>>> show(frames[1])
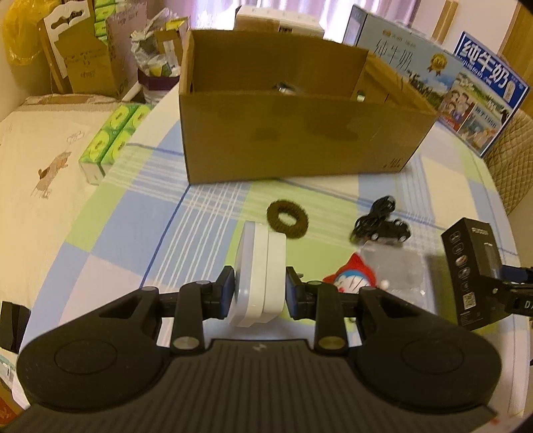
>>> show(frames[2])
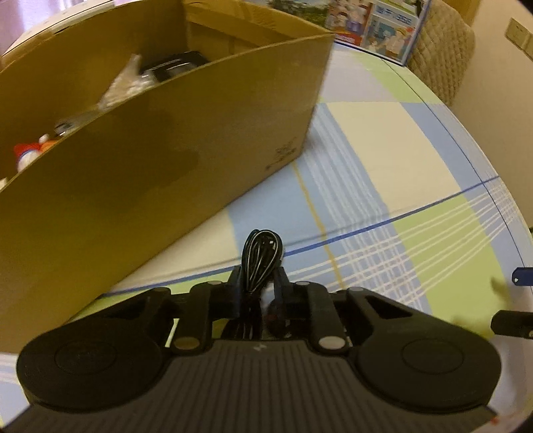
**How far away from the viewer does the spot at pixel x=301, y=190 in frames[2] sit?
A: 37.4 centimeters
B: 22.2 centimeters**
B

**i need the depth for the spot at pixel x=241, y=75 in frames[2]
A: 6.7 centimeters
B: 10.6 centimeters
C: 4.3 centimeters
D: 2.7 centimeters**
B

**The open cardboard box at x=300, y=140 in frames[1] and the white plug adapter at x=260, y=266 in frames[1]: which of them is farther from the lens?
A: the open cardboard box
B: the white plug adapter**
A

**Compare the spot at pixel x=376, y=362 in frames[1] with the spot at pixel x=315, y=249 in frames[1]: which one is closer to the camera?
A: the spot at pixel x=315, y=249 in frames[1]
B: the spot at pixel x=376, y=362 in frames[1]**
B

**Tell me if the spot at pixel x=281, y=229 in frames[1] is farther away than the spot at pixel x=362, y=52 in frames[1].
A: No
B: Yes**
A

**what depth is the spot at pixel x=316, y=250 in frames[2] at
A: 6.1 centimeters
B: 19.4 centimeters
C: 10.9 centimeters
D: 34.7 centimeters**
B

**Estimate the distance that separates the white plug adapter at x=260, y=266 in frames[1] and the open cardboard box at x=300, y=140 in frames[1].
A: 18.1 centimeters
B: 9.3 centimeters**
A

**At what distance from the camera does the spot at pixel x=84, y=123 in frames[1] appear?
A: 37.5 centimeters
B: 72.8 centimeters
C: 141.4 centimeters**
B

